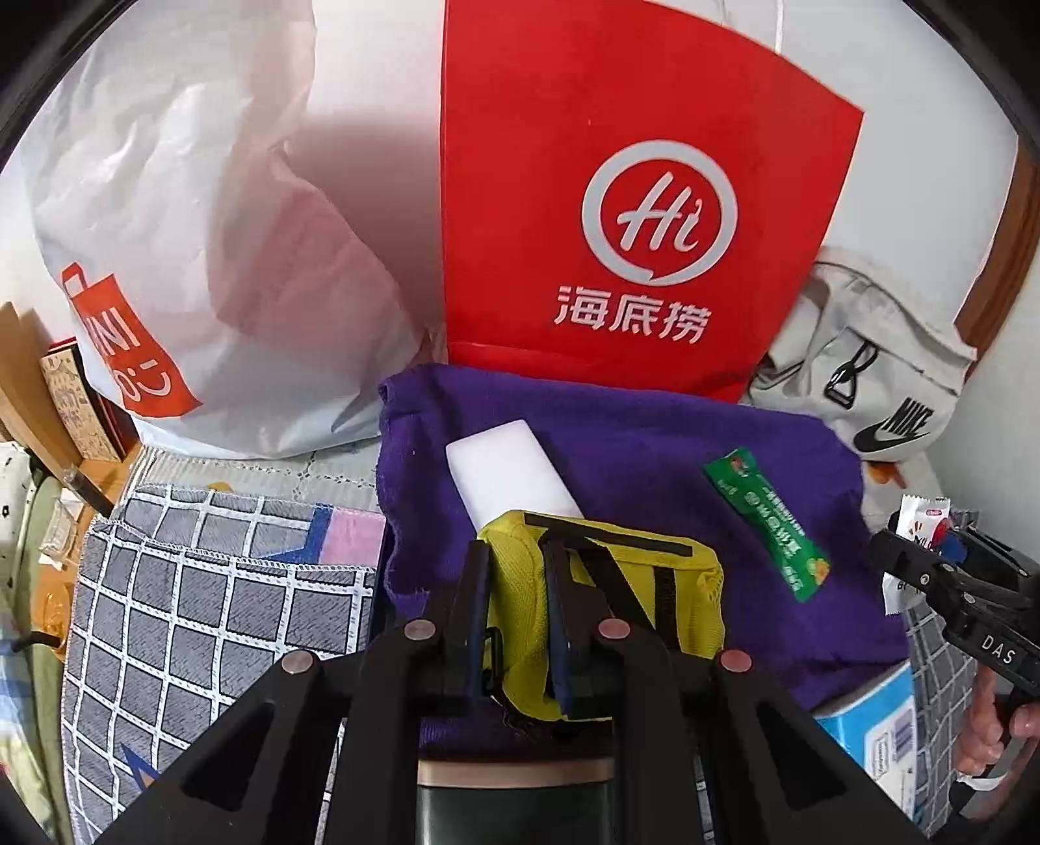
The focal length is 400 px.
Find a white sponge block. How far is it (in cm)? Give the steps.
Position in the image: (507, 474)
Edges: (462, 501), (553, 465)
Apparent span = √((553 - 462)² + (501 - 465)²) = 98 px
True span ≈ 5.1 cm
Depth = focal length · true span / apparent span = 400 · 5.1 / 98 = 20.8 cm
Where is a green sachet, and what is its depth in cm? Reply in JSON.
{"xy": [766, 522], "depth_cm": 23.6}
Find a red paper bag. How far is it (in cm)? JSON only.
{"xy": [625, 194], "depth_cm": 16.0}
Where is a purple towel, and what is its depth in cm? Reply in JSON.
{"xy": [649, 448], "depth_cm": 26.8}
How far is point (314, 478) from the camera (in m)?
0.23
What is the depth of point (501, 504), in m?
0.20
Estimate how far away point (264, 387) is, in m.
0.17
